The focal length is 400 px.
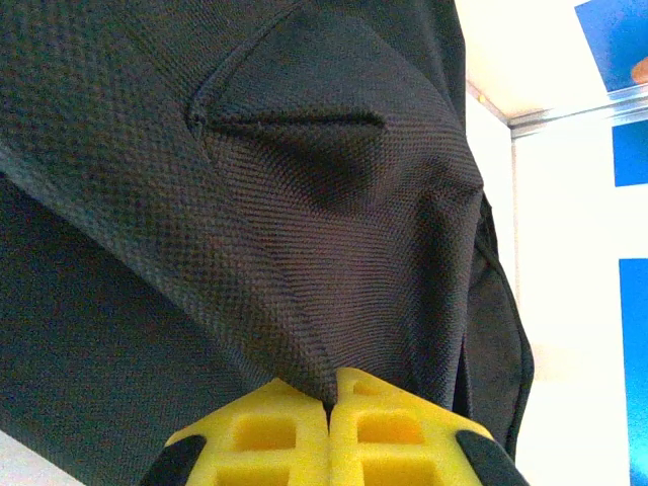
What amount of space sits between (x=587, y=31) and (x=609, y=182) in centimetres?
27.3

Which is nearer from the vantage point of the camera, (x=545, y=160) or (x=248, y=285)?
(x=248, y=285)

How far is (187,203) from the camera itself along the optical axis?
0.064 meters

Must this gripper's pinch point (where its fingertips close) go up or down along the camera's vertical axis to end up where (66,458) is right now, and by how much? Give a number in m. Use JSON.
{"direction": "down", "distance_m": 0.024}

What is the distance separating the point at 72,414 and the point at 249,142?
0.087 metres

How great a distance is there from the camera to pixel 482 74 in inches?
21.13

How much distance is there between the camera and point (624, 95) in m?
0.591

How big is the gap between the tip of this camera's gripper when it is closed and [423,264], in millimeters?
57

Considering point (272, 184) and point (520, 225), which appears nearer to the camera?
point (272, 184)

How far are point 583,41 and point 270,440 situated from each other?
0.572 m

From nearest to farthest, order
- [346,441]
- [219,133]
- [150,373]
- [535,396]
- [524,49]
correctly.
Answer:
1. [346,441]
2. [219,133]
3. [150,373]
4. [524,49]
5. [535,396]

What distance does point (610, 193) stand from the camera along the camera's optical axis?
2.042ft

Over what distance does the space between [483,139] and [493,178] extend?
0.062 meters

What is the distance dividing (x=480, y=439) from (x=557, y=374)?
0.718 metres

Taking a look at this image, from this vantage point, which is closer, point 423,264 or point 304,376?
point 304,376

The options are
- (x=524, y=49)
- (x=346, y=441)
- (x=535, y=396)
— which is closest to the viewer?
(x=346, y=441)

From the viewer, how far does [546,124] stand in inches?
26.14

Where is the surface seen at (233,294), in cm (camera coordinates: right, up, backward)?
(-1.6, -0.9, -6.8)

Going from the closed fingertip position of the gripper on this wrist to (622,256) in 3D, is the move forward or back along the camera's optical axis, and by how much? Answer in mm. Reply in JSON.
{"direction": "forward", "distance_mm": 513}

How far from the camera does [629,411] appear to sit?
58.9 centimetres

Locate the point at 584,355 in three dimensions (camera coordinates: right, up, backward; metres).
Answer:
(0.416, -0.181, -0.630)

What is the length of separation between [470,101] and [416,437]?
1.807ft

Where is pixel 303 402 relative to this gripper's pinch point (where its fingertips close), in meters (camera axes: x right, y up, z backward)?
(-0.006, 0.005, 0.019)

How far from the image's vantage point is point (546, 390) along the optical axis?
0.661 metres

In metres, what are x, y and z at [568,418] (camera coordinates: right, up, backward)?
(0.395, -0.286, -0.638)

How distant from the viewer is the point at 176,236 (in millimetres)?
64

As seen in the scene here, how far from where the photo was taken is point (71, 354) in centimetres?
10.6
